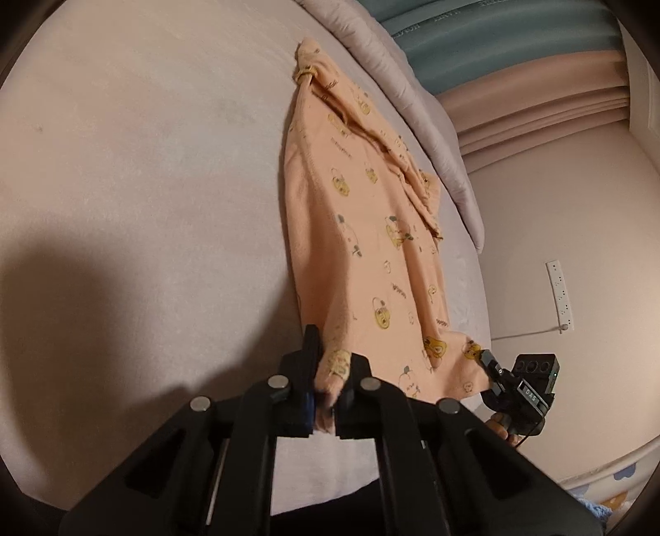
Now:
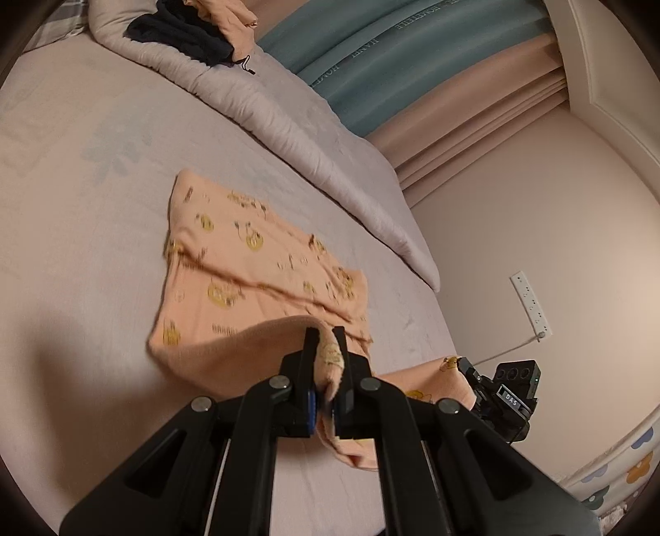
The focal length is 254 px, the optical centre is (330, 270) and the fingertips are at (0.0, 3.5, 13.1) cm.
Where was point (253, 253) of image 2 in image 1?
[363, 114]
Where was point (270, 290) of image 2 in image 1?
[375, 146]
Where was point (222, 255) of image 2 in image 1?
[344, 97]
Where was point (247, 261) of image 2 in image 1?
[360, 114]
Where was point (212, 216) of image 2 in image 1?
[336, 71]
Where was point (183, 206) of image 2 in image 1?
[314, 54]
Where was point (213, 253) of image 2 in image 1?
[340, 89]
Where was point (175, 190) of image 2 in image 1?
[303, 46]
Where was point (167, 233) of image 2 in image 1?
[296, 66]
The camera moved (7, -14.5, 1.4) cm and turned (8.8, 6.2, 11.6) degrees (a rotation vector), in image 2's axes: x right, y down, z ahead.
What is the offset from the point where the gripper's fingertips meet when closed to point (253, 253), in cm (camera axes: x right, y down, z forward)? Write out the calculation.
Match in image 1: (363, 114)
Lens distortion: too large to triangulate
Estimated depth ≈ 30.9 cm
Right of the camera ≈ -9.7 cm
Down from the camera ≈ -2.2 cm
Offset = (right, down, depth) − fingertips = (-9.7, -2.2, 30.9) − (0.0, 3.5, 13.1) = (-9.7, -5.7, 17.8) cm
Is that point where the fingertips would close? no
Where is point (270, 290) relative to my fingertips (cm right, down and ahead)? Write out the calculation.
Match in image 1: (375, 146)
Lens distortion: too large to triangulate
Estimated depth ≈ 31.4 cm
Right of the camera ≈ -7.6 cm
Down from the camera ≈ 2.5 cm
Offset = (right, down, depth) − fingertips = (-7.6, 2.5, 31.4) − (0.0, 3.5, 13.1) = (-7.6, -1.0, 18.3) cm
Is that point where the fingertips would close? no
